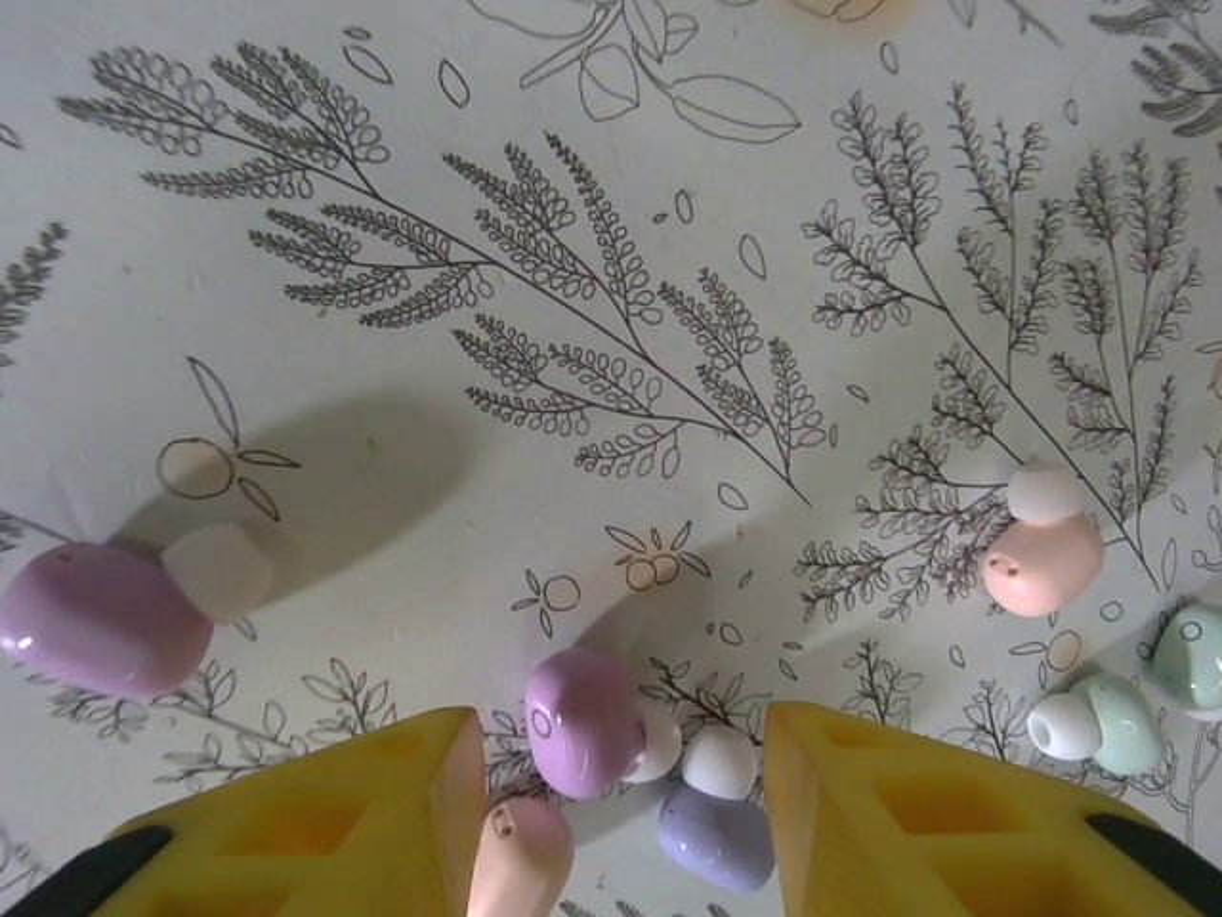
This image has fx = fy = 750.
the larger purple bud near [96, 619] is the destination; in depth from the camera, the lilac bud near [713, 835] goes closer
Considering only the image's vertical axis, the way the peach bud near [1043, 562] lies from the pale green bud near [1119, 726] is up.
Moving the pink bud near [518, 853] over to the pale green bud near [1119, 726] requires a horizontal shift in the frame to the right.
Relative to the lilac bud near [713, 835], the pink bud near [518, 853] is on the left in the image.
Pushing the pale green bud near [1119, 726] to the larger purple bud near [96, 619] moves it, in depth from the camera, closer
